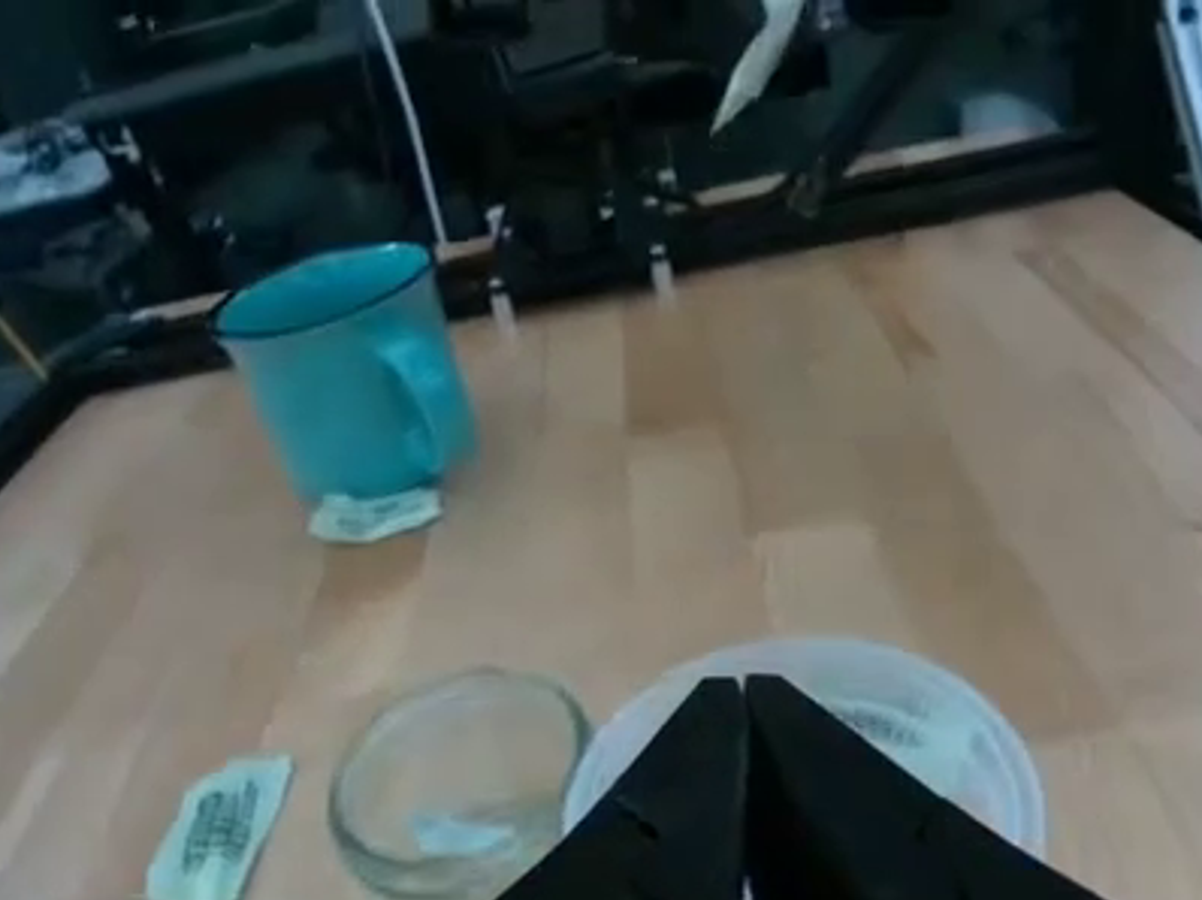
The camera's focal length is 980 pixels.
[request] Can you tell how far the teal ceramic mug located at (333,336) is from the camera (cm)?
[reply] 42.2 centimetres
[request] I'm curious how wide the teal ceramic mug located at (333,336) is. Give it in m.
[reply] 0.095 metres
